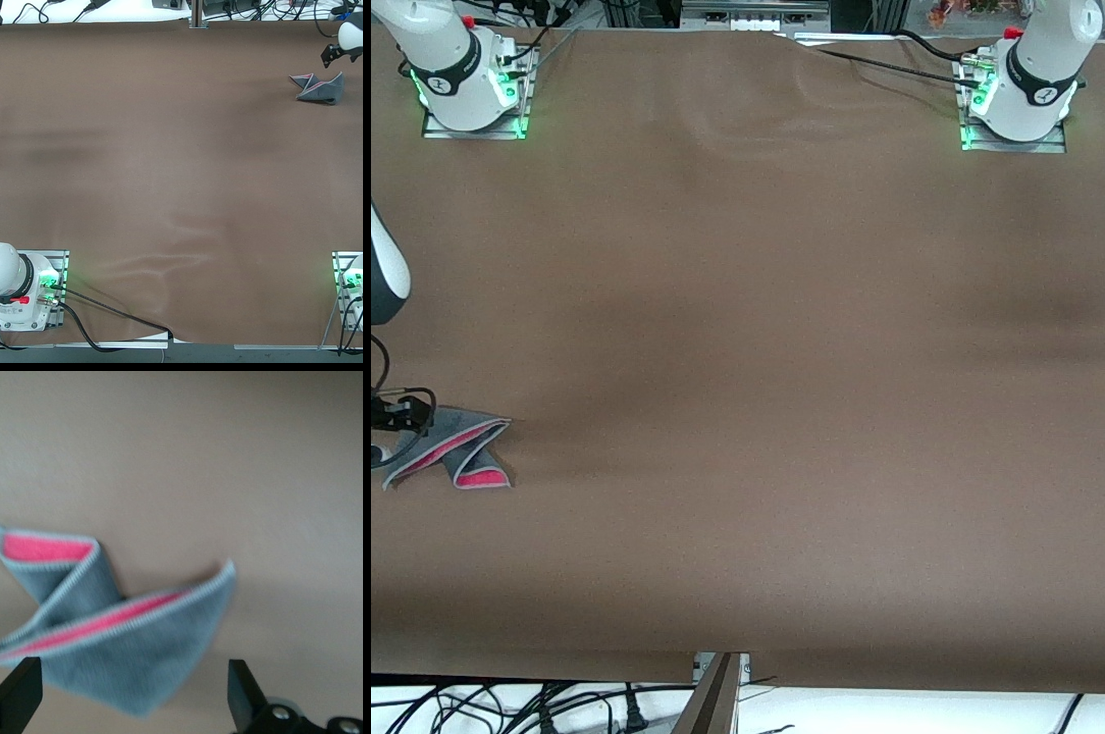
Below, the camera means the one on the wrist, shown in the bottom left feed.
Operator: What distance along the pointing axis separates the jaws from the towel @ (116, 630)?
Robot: 3.1 in
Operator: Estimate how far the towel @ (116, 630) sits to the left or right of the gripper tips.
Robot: left: 0.8 in
